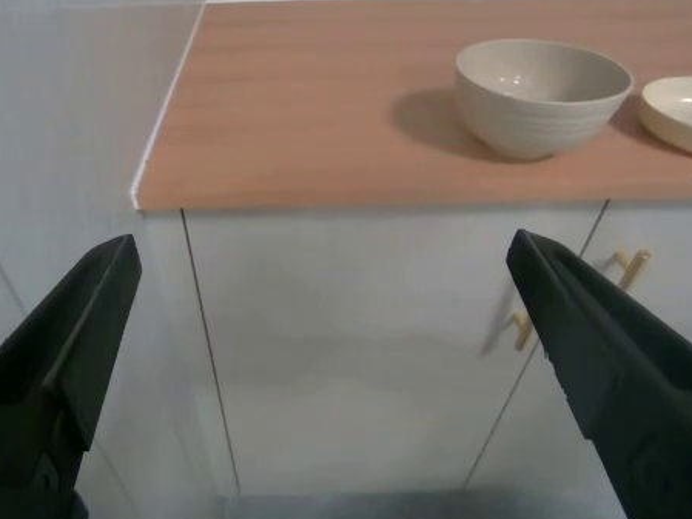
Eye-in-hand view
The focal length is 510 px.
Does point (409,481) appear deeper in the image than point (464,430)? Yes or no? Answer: Yes
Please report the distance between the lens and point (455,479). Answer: 0.850m
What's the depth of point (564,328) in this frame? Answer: 0.106m
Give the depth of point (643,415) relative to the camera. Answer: 0.083m
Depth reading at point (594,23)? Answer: 0.753m
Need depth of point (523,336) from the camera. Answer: 0.557m
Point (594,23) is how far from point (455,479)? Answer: 0.726m
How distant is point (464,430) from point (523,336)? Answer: 0.224m
